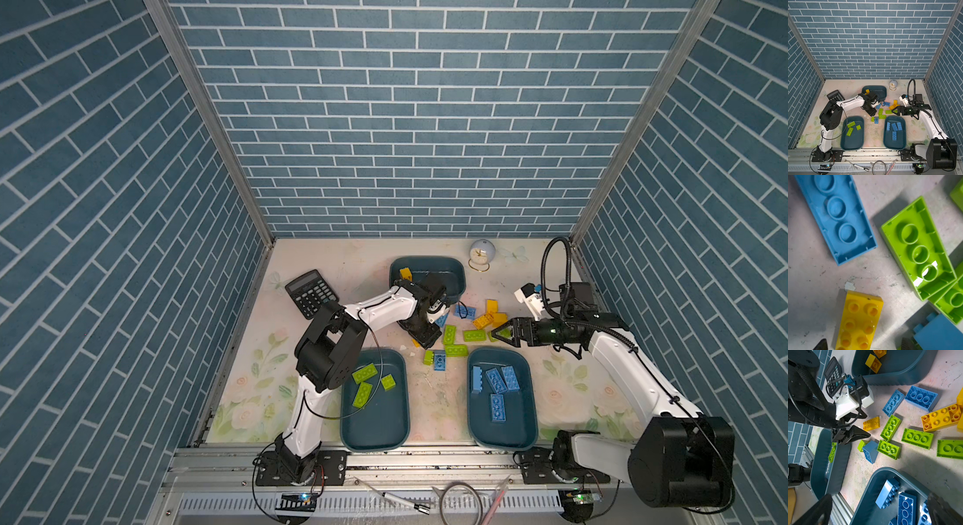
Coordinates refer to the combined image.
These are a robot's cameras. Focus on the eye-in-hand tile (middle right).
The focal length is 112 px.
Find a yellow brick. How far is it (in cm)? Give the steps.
Position in the image: (859, 325)
Edge pixels: (840, 323), (874, 334)
Apparent span = sqrt((874 - 840)^2 + (334 - 323)^2) = 36 px
Real span: about 3.0 cm
Depth = focal length * real span / apparent span = 112 * 3.0 / 36 = 9.3 cm
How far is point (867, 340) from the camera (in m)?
0.097
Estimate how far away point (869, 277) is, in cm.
9.7
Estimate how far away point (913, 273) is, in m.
0.091
